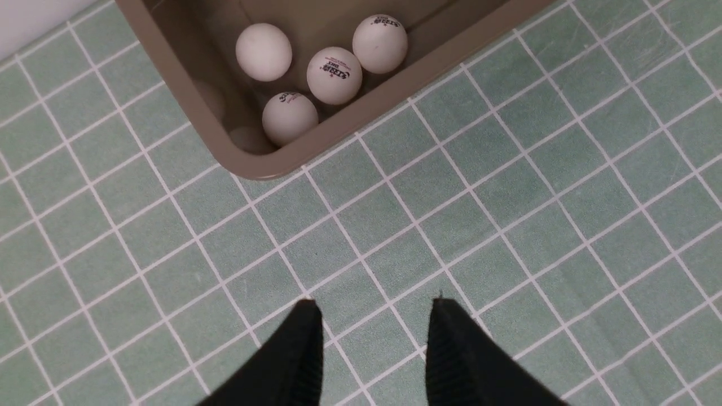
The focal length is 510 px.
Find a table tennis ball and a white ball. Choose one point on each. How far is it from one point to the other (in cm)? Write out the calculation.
Table tennis ball: at (379, 35), depth ≈ 35.1 cm
White ball: at (264, 54), depth ≈ 35.8 cm
Offset across the image ≈ 8.2 cm
Depth offset = 35.8 - 35.1 = 0.7 cm
Straight-line distance = √(offset across the image² + depth offset²) = √(8.2² + 0.7²) = 8.2 cm
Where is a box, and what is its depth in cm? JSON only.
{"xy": [186, 30], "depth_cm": 35.9}
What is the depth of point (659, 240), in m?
0.37
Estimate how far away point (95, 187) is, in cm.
38.8
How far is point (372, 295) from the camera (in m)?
0.37
